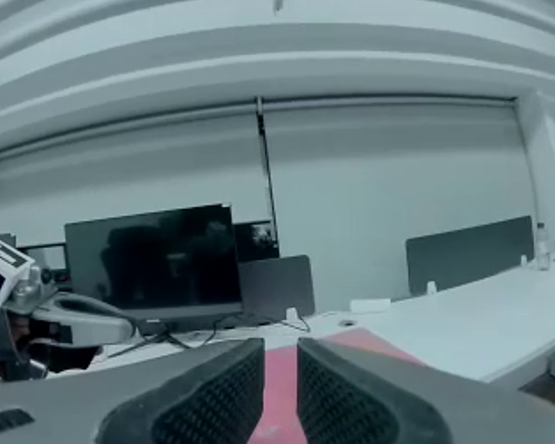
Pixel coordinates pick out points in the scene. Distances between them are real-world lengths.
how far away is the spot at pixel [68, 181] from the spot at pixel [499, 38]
2.60 m
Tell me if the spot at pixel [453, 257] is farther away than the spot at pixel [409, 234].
no
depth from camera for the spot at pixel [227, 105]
1.27 m
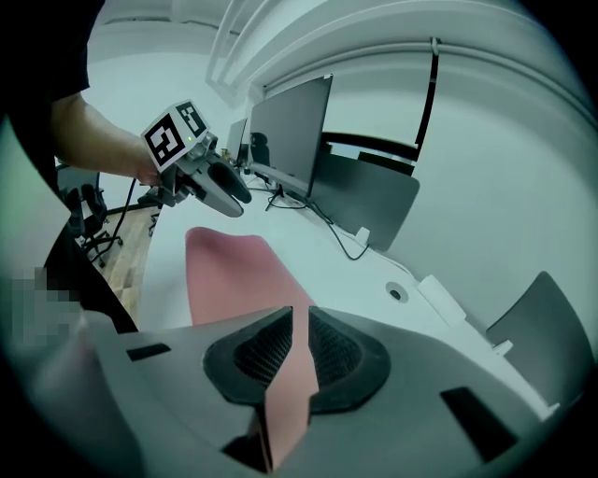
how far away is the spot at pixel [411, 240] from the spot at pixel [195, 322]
0.77 m
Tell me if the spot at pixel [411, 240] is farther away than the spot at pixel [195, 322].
yes
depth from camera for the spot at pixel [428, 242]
0.49 m
